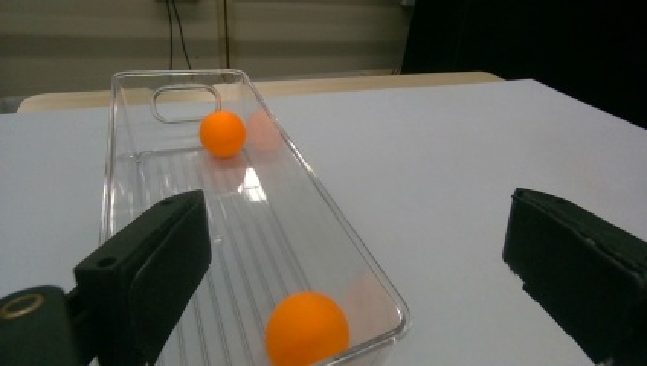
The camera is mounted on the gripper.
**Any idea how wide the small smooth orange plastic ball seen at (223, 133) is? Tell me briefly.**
I'd say 1.4 inches.

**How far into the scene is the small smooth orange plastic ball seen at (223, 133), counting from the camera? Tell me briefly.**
10.9 inches.

